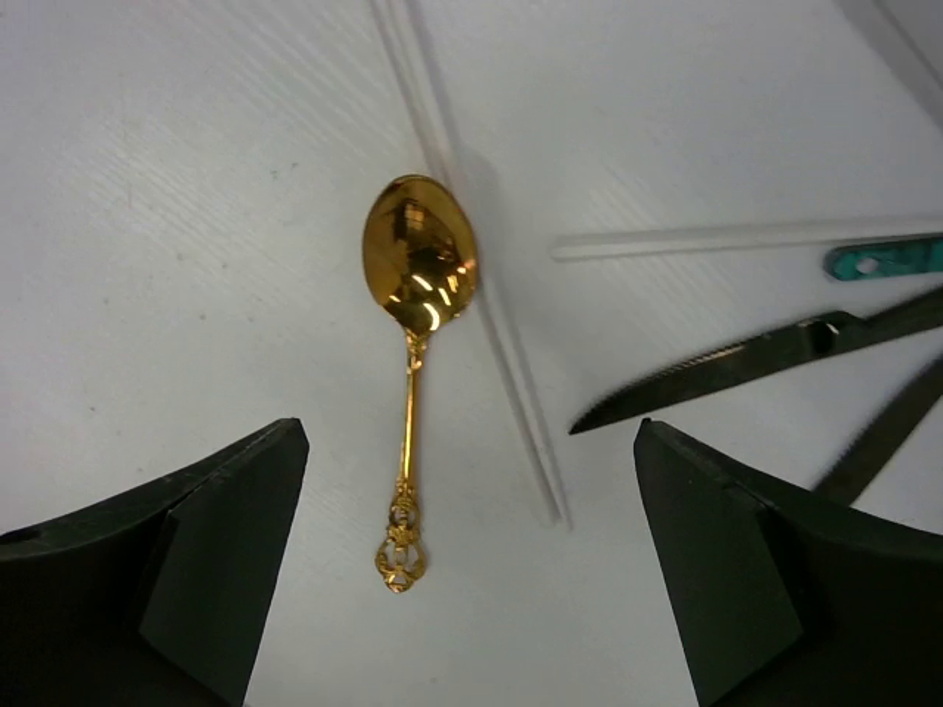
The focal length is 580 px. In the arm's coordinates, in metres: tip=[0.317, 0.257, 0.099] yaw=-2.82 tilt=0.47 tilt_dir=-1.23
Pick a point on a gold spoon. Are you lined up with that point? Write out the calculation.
Gold spoon: at (411, 376)
Spot straight below the gripper: (472, 313)
Offset right in the picture ≈ -0.026 m
Offset up in the picture ≈ -0.026 m
Picture right, in the arm's axes = (cos(yaw), sin(yaw)) = (cos(-2.82), sin(-2.82)) = (-0.949, -0.316)
Picture up, in the arm's axes = (-sin(yaw), cos(yaw)) = (0.316, -0.949)
Move = offset right × picture right + offset up × picture up = -0.026 × (-0.949, -0.316) + (-0.026) × (0.316, -0.949) = (0.016, 0.033) m
Target = tip + move = (0.317, 0.257) + (0.016, 0.033) = (0.333, 0.290) m
Distance to move = √(0.016² + 0.033²) = 0.037 m
Lined up (within 0.02 m)? 0.037 ≥ 0.02, so no
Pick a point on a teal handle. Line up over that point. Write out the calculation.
Teal handle: at (884, 261)
Spot straight below the gripper: (472, 313)
Offset right in the picture ≈ 0.157 m
Offset up in the picture ≈ 0.022 m
Picture right, in the arm's axes = (cos(yaw), sin(yaw)) = (cos(-2.82), sin(-2.82)) = (-0.949, -0.316)
Picture up, in the arm's axes = (-sin(yaw), cos(yaw)) = (0.316, -0.949)
Move = offset right × picture right + offset up × picture up = 0.157 × (-0.949, -0.316) + 0.022 × (0.316, -0.949) = (-0.142, -0.070) m
Target = tip + move = (0.317, 0.257) + (-0.142, -0.070) = (0.175, 0.187) m
Distance to move = √((-0.142)² + (-0.070)²) = 0.158 m
Lined up already (within 0.02 m)? 0.158 ≥ 0.02, so no
